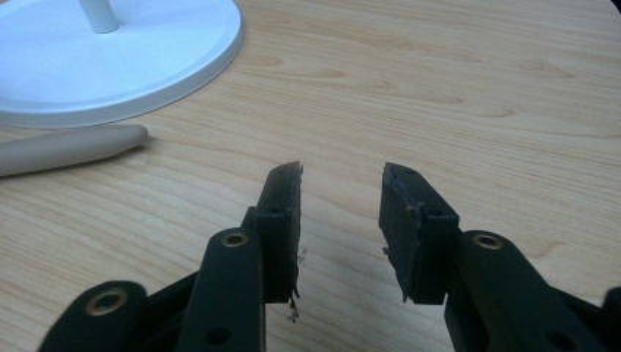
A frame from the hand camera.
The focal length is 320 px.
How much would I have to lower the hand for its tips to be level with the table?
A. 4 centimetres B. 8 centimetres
A.
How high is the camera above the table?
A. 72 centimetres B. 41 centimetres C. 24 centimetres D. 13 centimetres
D.
